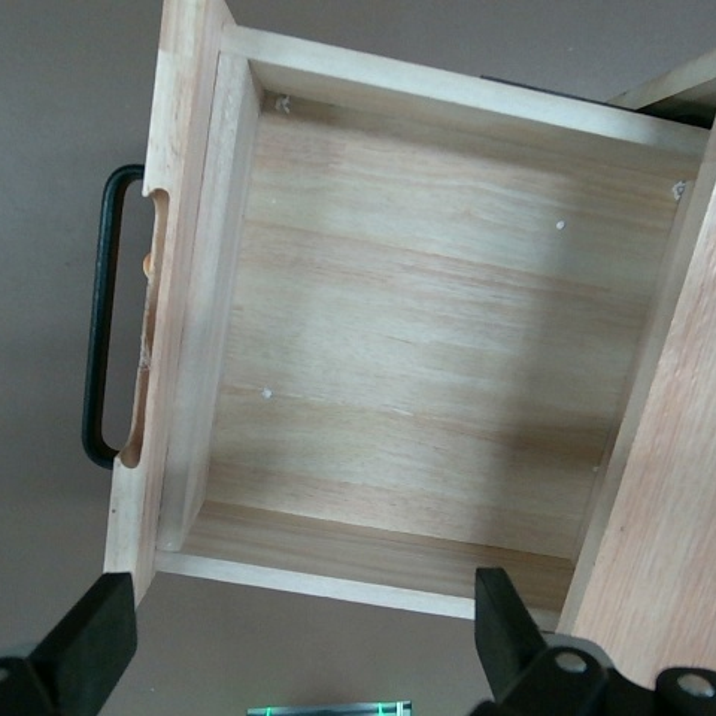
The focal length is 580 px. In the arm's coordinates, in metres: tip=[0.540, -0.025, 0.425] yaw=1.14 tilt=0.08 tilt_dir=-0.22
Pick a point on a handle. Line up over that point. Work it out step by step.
Handle: at (102, 321)
Spot straight below the gripper: (317, 365)
Offset right in the picture ≈ -0.117 m
Offset up in the picture ≈ 0.039 m
Picture right, in the arm's axes = (cos(yaw), sin(yaw)) = (cos(1.14), sin(1.14)) = (0.418, 0.909)
Picture up, in the arm's axes = (-sin(yaw), cos(yaw)) = (-0.909, 0.418)
Move = offset right × picture right + offset up × picture up = -0.117 × (0.418, 0.909) + 0.039 × (-0.909, 0.418) = (-0.084, -0.090) m
Target = tip + move = (0.540, -0.025) + (-0.084, -0.090) = (0.456, -0.115) m
Distance to move = √((-0.084)² + (-0.090)²) = 0.123 m
Lined up before moving (within 0.02 m)? 0.123 ≥ 0.02, so no
